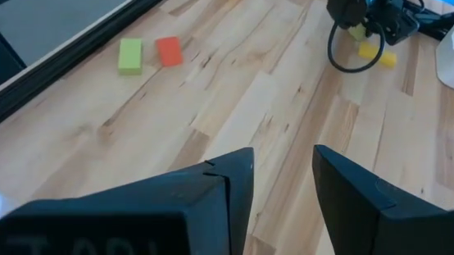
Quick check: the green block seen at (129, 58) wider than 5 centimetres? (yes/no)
no
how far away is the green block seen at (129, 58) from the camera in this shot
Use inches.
The camera is 15.2 inches from the green block seen at (129, 58).
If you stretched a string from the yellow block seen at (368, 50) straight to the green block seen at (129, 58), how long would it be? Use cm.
Around 42.5 centimetres, point to point.
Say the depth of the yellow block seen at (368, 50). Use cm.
51.7 centimetres, roughly.
